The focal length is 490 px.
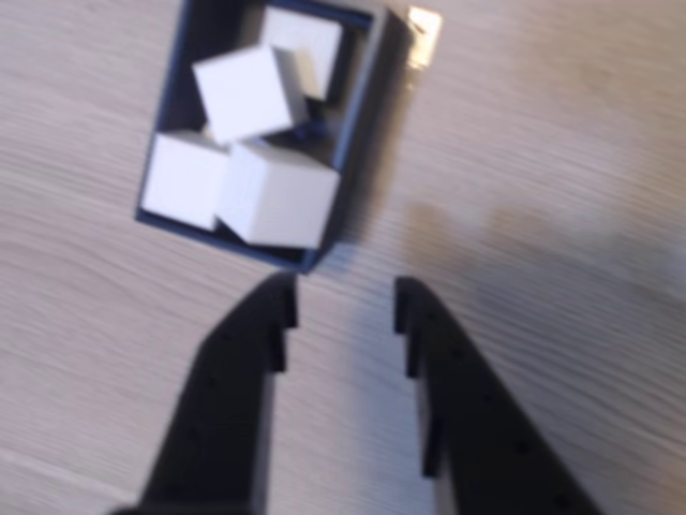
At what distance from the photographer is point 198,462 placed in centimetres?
7.1

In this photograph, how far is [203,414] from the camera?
0.08 meters

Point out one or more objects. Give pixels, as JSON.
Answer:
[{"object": "box", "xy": [360, 118]}]

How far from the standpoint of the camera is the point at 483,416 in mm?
80

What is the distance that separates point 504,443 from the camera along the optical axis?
2.93 inches
